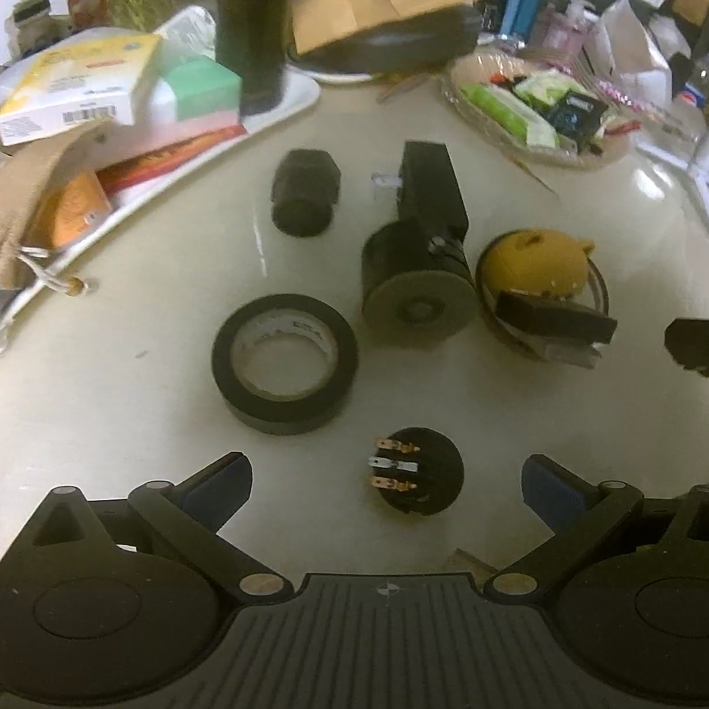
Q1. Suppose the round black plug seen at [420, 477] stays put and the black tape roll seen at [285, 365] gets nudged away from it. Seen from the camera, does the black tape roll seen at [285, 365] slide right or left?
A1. left

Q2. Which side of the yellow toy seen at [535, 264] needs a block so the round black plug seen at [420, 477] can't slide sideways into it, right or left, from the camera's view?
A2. left

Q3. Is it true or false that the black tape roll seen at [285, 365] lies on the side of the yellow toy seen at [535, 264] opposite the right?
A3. true

